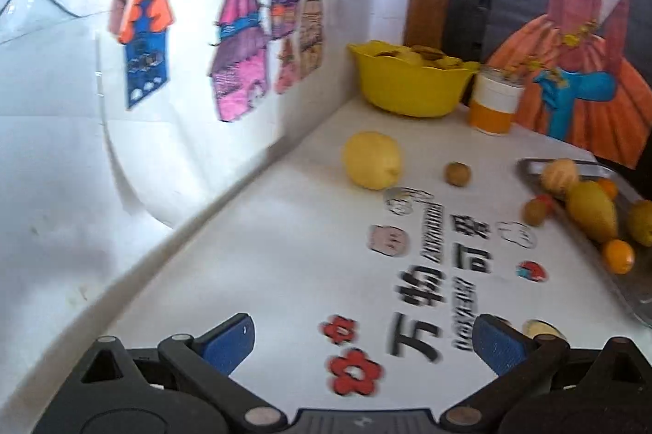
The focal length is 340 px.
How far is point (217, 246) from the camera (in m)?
0.225
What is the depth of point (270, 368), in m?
0.167
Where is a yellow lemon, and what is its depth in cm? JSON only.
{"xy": [371, 160], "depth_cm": 30.0}
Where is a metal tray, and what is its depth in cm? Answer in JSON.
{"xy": [647, 306], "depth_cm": 23.4}
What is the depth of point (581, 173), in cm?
42.8
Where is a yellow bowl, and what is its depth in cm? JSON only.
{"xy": [409, 87], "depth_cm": 45.8}
